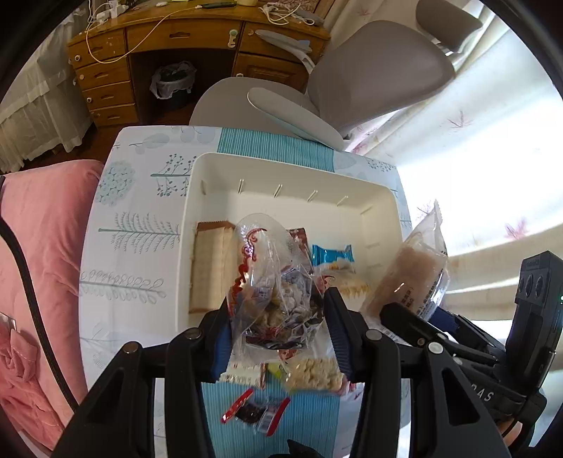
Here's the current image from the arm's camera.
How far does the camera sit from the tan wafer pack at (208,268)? Depth: 0.270 m.
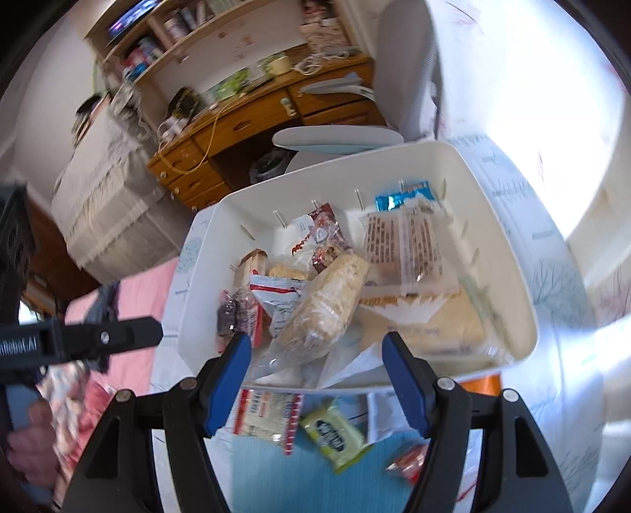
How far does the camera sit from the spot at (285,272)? Depth: 0.285 m.
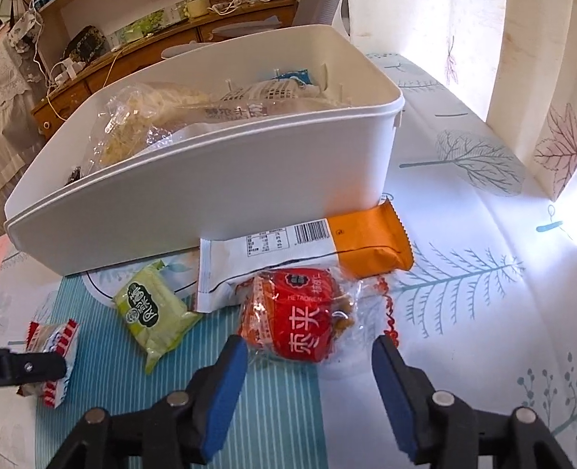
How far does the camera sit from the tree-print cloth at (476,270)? Depth: 0.161 m.
